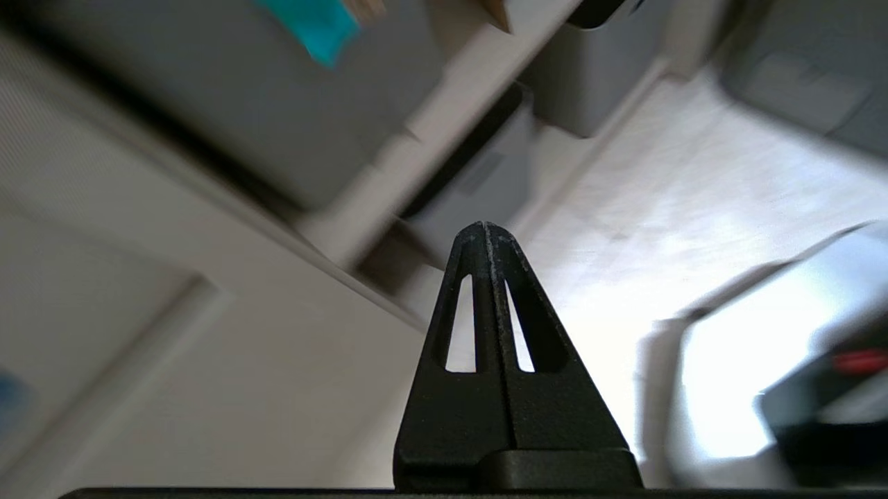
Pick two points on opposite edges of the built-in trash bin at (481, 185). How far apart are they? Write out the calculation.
Physical size ≈ 24.6 cm
Edges: (427, 249), (532, 126)
Size in pixels = √((532 - 427)² + (249 - 126)²) = 162 px
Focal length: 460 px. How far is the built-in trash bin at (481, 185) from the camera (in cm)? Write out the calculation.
Distance from the camera = focal length × physical size / size in pixels = 460 × 24.6 / 162 = 69.9 cm
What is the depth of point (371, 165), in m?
0.52
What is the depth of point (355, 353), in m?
0.61
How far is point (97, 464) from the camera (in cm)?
37.2
